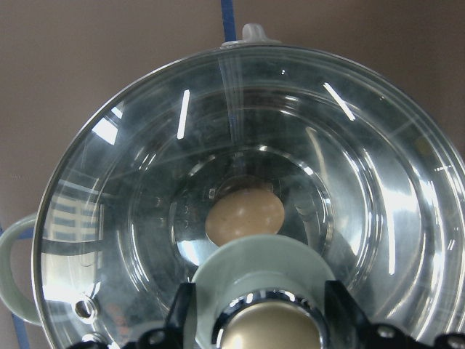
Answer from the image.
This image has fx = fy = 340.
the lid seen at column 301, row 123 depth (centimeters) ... 24
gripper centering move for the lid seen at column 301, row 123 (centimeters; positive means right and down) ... (+3, -9)
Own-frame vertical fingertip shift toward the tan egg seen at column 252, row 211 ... up
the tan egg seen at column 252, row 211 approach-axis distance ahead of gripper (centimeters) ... 9
